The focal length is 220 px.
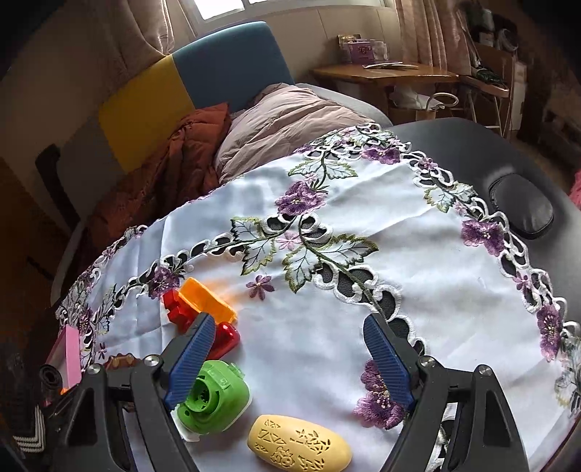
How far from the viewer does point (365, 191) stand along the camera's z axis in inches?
9.85

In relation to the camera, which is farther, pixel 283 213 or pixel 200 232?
pixel 200 232

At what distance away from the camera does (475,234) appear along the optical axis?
176 mm

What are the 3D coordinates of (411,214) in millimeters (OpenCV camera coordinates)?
(133, -43, 213)

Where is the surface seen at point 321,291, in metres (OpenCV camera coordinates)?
(0.029, 0.033, 0.197)

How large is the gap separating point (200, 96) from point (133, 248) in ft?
1.997

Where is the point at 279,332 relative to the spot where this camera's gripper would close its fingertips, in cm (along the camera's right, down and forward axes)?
(-0.9, 3.1, 5.6)

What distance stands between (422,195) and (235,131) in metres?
0.464

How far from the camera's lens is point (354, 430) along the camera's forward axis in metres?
0.119

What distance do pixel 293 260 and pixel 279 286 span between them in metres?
0.030

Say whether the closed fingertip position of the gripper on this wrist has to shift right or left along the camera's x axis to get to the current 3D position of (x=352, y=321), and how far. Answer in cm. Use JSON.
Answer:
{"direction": "right", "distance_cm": 5.1}

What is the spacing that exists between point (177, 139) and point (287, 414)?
62.4 centimetres

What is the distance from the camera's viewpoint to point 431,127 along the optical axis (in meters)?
0.307

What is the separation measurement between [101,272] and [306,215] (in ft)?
1.309

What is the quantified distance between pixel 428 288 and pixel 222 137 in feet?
1.914

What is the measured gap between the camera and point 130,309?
24.5cm

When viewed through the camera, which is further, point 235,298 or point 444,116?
point 444,116

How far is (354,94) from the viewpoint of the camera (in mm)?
656

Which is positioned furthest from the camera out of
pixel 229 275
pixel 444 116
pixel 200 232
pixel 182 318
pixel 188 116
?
pixel 444 116

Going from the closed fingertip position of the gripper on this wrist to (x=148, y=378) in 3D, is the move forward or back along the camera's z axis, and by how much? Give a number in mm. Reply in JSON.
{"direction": "back", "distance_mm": 70}

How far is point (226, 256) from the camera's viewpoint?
0.250 m

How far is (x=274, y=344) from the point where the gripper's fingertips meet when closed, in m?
0.067

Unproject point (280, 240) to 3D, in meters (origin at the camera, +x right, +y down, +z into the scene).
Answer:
(-0.009, -0.015, 0.244)

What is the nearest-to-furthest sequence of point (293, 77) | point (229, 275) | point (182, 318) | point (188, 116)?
point (182, 318) → point (229, 275) → point (188, 116) → point (293, 77)

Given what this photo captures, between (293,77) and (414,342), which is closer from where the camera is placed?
(414,342)

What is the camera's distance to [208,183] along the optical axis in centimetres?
49.3

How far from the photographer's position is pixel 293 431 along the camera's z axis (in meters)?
0.115
